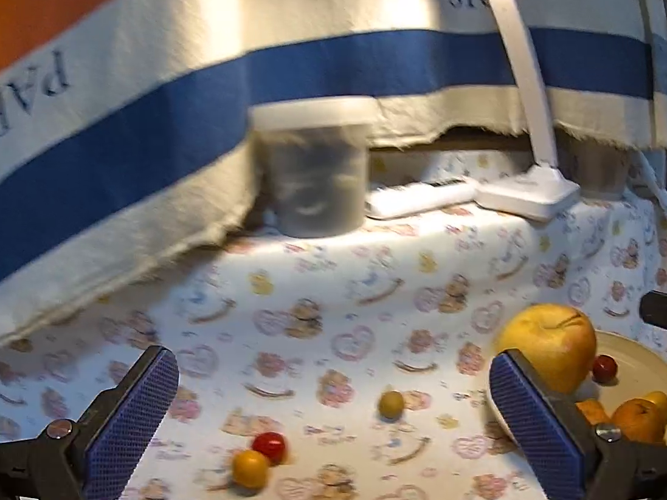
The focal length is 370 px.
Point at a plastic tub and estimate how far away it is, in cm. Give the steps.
Position in the image: (317, 152)
Edges: (313, 99), (323, 236)
Size in the image = sqrt((323 - 313)**2 + (236 - 99)**2) = 137 px
Real size ~ 10.7 cm
Distance = focal length * real size / size in the image = 370 * 10.7 / 137 = 28.9 cm
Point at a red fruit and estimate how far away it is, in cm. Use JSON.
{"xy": [270, 443], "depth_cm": 24.3}
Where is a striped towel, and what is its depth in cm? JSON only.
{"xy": [70, 18], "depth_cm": 17.8}
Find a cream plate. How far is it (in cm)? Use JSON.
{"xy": [624, 350], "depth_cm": 28.2}
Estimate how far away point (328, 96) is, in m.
0.337
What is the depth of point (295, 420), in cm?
28.8
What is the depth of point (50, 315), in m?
0.202
